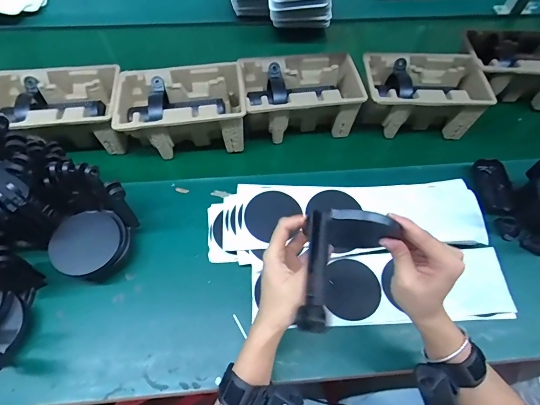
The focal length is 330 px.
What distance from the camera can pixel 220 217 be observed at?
1.852ft

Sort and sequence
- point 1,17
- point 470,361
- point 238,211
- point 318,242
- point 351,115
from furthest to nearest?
1. point 1,17
2. point 351,115
3. point 238,211
4. point 470,361
5. point 318,242

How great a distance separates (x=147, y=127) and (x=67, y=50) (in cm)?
101.6

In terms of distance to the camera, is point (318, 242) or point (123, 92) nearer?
point (318, 242)

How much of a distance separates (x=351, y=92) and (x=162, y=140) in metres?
0.37

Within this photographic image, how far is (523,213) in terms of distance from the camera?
0.56 meters

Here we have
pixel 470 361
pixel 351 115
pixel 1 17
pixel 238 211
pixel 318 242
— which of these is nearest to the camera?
pixel 318 242

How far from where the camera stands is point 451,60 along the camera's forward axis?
68.4 cm

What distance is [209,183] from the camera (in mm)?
613

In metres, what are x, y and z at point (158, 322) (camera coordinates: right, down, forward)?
(-0.166, 0.179, 0.497)

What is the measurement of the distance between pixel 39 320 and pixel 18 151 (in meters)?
0.25

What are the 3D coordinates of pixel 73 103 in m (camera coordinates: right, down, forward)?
(-0.365, -0.183, 0.617)

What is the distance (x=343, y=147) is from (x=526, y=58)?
395 mm

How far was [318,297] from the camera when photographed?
275 mm

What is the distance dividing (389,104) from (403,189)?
0.16 meters

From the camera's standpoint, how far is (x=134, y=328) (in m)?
0.49

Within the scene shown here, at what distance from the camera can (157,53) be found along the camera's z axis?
4.208ft

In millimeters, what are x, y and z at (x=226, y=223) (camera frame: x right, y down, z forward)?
(-73, 35, 552)

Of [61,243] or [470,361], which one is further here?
[61,243]

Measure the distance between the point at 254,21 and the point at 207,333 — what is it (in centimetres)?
80.1

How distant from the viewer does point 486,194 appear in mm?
615

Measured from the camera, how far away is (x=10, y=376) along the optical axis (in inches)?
17.76

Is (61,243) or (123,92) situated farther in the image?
(123,92)
